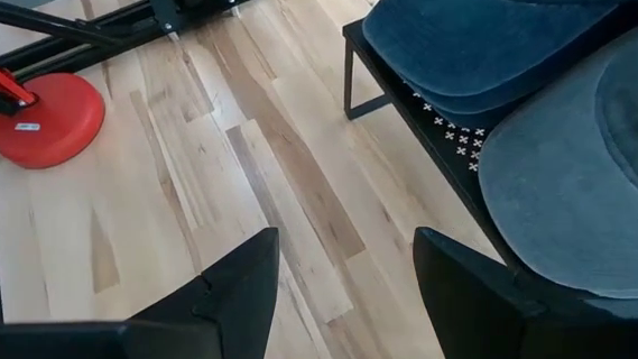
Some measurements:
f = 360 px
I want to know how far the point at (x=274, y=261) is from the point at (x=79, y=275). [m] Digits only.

0.440

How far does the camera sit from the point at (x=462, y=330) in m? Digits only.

0.078

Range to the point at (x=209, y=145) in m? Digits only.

0.492

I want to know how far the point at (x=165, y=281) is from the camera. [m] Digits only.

0.417

